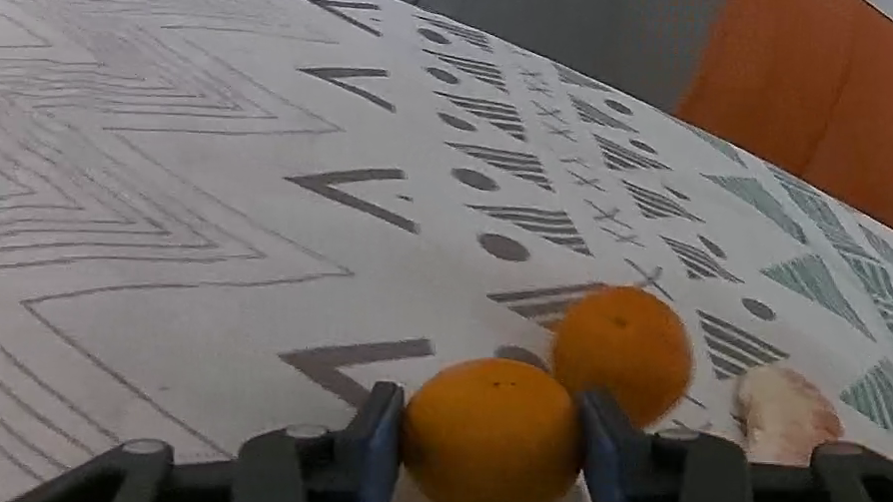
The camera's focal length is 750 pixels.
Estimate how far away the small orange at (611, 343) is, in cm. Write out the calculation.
Actual span ≈ 4.2 cm
Edges: (564, 319), (689, 383)
Span in the image = √((689 - 564)² + (383 - 319)²) = 140 px
Distance = focal length × actual span / span in the image = 750 × 4.2 / 140 = 22.5 cm
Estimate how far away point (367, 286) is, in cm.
21.6
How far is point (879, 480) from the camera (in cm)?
8.5
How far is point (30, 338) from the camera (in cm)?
14.3
